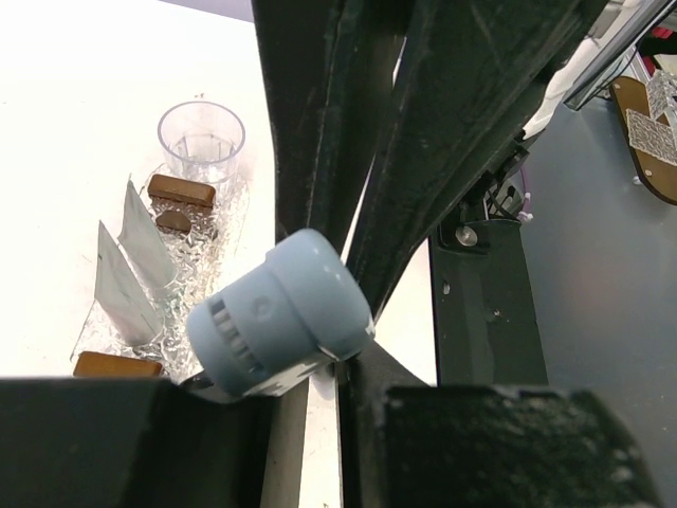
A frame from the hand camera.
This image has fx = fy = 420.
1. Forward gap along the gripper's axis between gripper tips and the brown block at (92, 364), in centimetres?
4.6 centimetres.
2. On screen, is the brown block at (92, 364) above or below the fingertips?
Below.
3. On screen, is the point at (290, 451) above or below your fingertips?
Below.
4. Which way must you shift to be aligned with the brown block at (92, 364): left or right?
Left.
